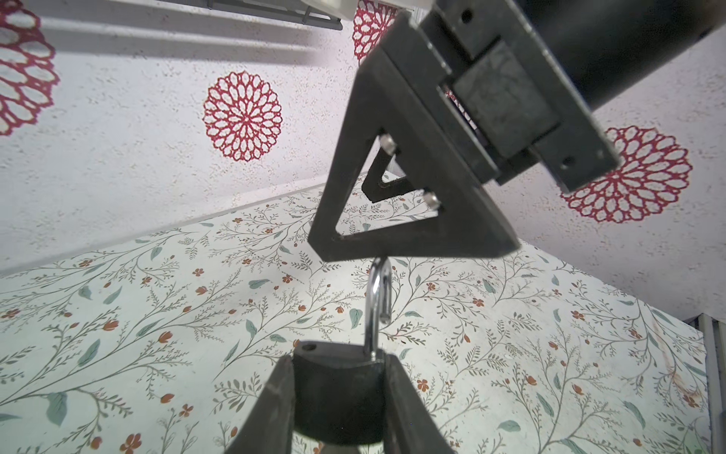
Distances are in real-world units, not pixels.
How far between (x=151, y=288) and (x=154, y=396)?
16.1cm

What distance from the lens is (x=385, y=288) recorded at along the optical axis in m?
0.102

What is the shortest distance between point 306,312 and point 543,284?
432 mm

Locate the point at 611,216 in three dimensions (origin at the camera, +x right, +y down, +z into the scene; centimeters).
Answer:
(53.2, -1.5, 49.8)

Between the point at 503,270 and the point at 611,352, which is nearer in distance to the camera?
the point at 611,352

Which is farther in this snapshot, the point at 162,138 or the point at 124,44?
the point at 162,138

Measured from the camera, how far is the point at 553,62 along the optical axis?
6.1cm

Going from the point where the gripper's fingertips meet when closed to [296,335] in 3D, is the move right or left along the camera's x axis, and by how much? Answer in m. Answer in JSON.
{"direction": "left", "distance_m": 0.060}

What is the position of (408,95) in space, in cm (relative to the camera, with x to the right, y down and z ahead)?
(1.8, -3.2, 6.7)

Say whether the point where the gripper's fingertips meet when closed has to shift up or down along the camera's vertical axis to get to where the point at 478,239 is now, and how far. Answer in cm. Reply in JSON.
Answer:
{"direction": "up", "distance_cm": 4.7}

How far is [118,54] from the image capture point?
382 mm

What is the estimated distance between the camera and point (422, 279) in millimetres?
444

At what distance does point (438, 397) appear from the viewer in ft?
0.968

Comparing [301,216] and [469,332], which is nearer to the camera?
[469,332]

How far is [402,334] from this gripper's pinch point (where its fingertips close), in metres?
0.291

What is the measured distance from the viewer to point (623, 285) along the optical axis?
50.9cm

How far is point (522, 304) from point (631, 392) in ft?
0.460

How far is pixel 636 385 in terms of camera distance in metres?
0.330

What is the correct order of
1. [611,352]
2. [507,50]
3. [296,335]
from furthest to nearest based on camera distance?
[611,352]
[296,335]
[507,50]

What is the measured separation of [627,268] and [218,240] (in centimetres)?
79.6

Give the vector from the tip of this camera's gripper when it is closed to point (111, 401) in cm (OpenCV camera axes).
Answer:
(-23.6, 12.0, 16.8)

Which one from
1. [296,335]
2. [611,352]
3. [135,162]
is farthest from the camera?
[135,162]

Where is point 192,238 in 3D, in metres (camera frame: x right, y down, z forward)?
(-0.278, 0.023, 0.474)

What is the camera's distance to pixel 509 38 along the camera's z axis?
0.062 metres

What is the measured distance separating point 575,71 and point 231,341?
374mm

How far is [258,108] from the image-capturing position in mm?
546

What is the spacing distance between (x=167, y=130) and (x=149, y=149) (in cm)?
4.4
